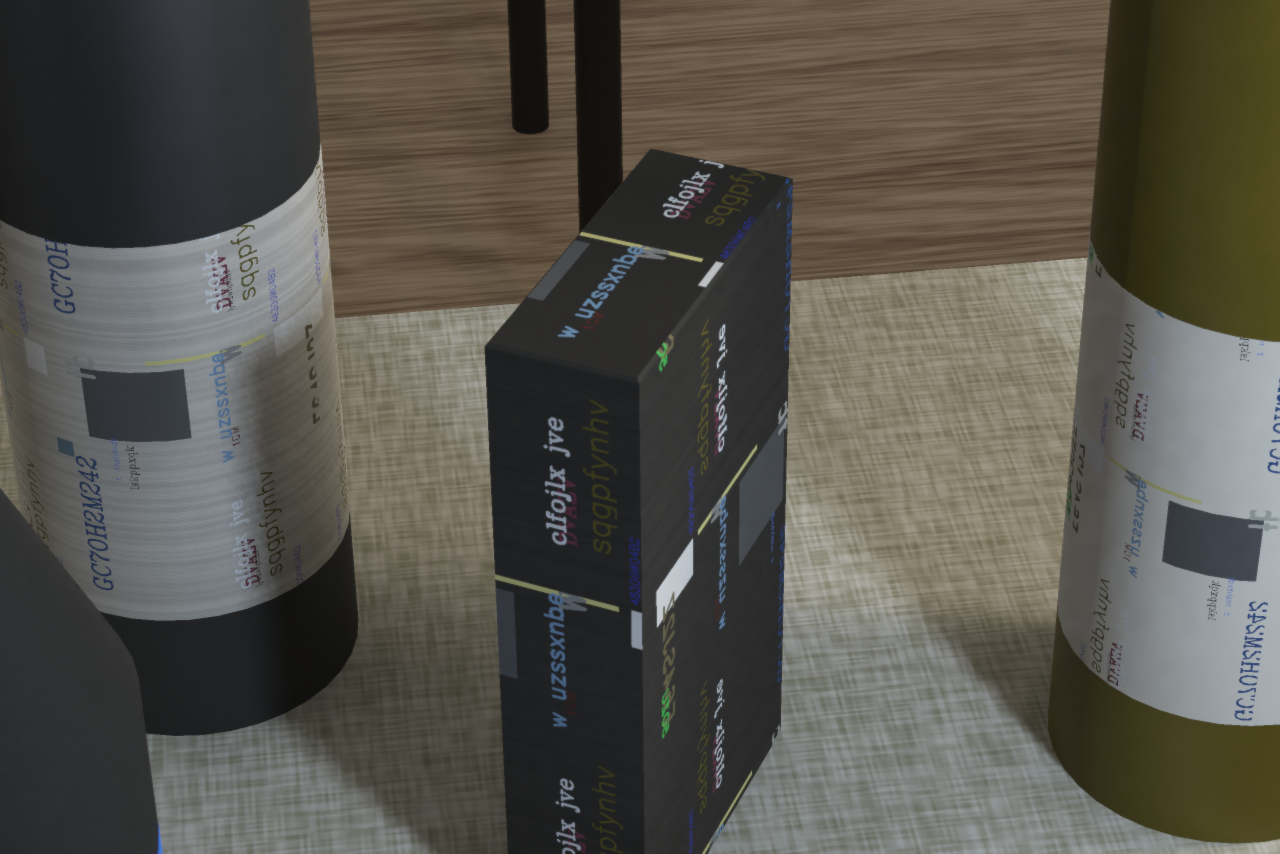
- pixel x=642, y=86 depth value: 238cm
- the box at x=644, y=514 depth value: 69cm
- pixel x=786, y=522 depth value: 91cm
